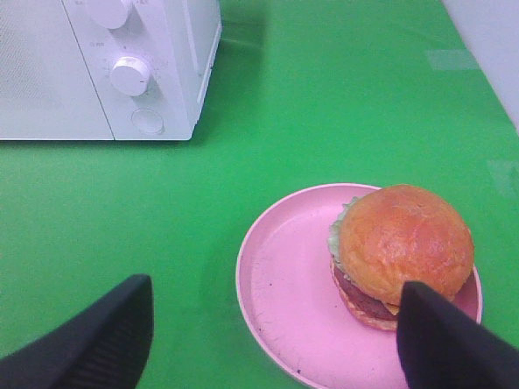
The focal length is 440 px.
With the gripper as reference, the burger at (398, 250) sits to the right.
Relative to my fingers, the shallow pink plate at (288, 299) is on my right.
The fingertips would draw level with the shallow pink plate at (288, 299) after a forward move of 225 millimetres.
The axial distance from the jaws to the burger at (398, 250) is 175 millimetres.
